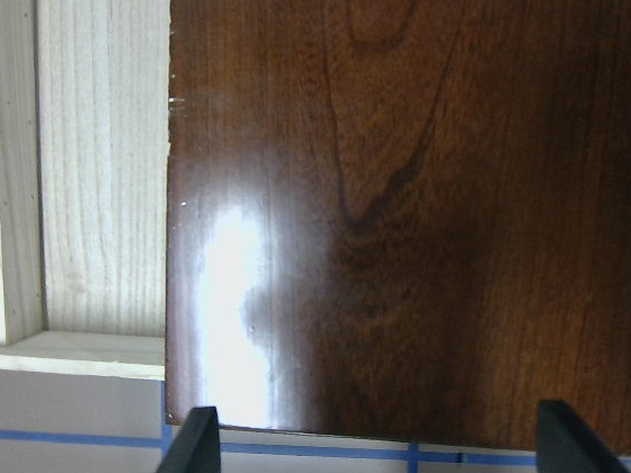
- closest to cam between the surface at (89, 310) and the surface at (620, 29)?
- The surface at (620, 29)
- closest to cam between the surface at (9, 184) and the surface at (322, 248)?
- The surface at (322, 248)
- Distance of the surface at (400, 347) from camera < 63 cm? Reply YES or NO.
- YES
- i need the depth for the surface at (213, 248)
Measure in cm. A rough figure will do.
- 28 cm
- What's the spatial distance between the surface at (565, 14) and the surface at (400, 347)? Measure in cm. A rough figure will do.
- 19 cm
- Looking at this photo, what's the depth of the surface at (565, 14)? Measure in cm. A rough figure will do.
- 25 cm
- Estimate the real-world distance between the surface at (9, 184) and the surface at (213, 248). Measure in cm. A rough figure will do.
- 17 cm
